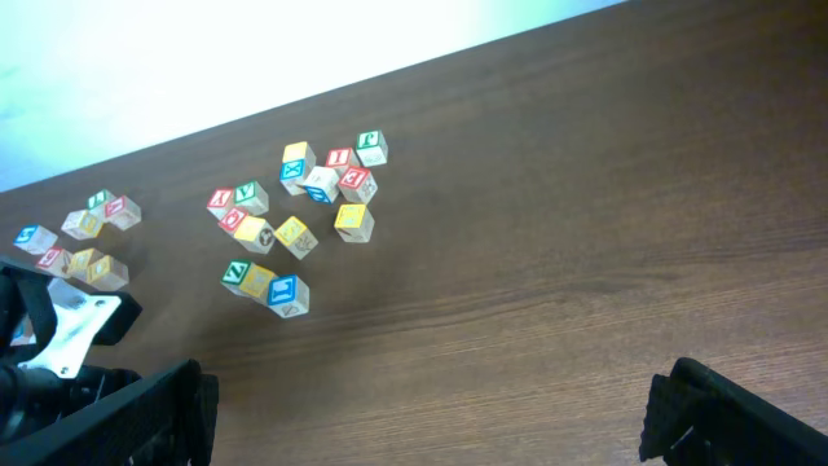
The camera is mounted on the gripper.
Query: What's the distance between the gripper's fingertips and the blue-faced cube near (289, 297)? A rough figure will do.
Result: 34 cm
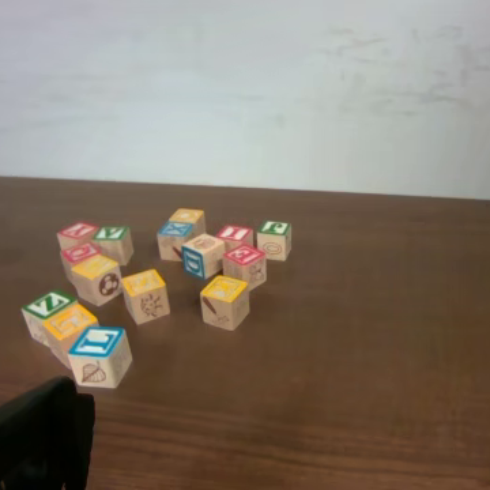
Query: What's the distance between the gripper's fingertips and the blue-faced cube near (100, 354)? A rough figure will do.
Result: 25 cm
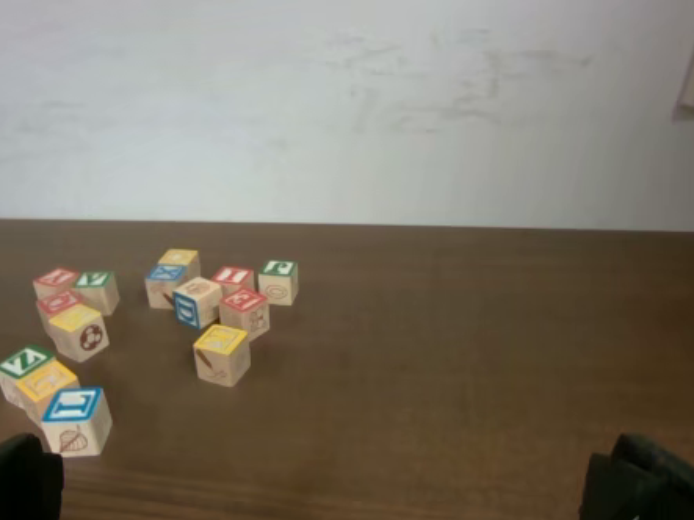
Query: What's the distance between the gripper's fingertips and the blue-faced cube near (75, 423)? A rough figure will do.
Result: 25 cm
